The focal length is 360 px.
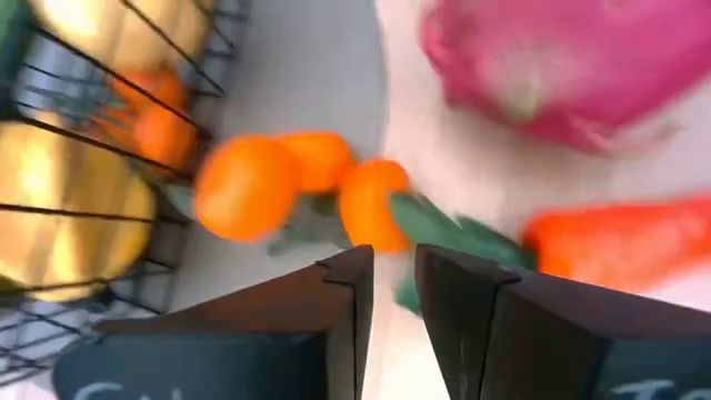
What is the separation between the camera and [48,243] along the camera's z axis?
5.87 inches

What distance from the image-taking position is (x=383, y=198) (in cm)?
15.7

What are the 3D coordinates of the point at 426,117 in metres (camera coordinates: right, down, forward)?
(0.037, -0.047, 0.196)

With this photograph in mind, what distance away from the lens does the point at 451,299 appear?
0.078m

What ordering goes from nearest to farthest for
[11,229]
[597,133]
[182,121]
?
[597,133], [11,229], [182,121]

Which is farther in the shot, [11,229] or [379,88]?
[379,88]

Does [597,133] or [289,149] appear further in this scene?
[289,149]

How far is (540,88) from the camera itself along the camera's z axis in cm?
11.6

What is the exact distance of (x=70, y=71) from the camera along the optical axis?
0.261 m

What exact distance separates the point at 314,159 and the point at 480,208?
0.086 meters

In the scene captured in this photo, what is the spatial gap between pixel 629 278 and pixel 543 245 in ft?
0.109

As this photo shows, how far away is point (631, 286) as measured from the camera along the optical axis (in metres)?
0.138

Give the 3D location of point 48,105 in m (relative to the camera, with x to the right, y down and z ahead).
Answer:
(-0.223, -0.071, 0.256)

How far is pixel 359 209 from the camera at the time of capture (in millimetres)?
158

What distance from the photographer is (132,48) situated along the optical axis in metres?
0.174

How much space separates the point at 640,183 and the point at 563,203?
0.114ft

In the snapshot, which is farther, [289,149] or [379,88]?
[379,88]

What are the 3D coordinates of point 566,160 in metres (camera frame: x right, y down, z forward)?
(0.102, -0.021, 0.176)

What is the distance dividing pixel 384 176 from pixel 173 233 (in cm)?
13.9

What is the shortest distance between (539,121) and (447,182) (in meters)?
0.064

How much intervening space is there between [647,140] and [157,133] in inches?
9.82

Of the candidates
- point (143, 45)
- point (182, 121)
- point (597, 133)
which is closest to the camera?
point (597, 133)

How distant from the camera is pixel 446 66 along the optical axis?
5.38 inches
